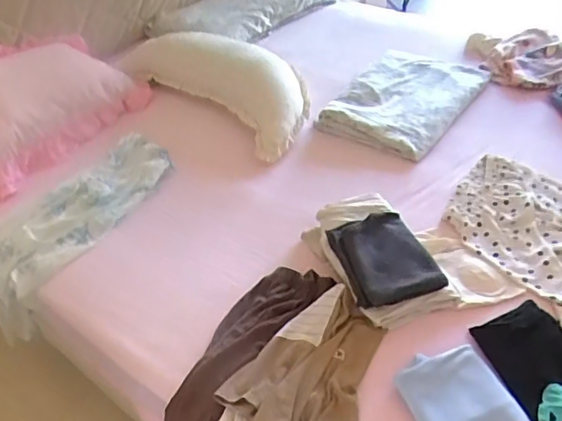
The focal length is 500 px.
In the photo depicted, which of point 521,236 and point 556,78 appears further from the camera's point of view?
point 556,78

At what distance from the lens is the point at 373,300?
97.1cm

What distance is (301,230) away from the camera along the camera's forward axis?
1.230 metres

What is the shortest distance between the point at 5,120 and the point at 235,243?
77.5cm

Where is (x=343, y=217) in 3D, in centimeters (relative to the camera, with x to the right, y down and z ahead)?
(14.0, 1.6, 112.2)

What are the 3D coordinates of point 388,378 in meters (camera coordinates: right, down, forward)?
(0.199, 0.310, 0.928)

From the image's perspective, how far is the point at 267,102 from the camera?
147.2 centimetres

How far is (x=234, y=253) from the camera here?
116.7cm

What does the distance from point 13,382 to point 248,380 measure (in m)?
1.037

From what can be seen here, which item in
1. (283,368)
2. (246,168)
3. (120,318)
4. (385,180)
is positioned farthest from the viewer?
(246,168)

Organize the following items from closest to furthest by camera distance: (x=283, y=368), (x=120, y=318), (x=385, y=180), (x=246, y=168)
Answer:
(x=283, y=368), (x=120, y=318), (x=385, y=180), (x=246, y=168)

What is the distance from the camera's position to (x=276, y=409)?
2.772ft

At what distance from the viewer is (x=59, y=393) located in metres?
1.550

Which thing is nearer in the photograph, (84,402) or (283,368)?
(283,368)

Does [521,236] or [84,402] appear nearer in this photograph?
[521,236]

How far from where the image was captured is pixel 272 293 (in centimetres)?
106.9

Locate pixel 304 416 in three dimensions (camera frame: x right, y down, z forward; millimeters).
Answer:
(40, 357, 868)

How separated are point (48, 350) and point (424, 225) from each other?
50.34 inches

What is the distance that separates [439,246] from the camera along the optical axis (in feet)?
3.712

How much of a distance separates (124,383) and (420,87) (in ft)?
3.737

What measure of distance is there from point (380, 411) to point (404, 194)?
1.910ft

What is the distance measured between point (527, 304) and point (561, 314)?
0.065 meters

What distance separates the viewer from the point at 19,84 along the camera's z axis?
4.659 ft
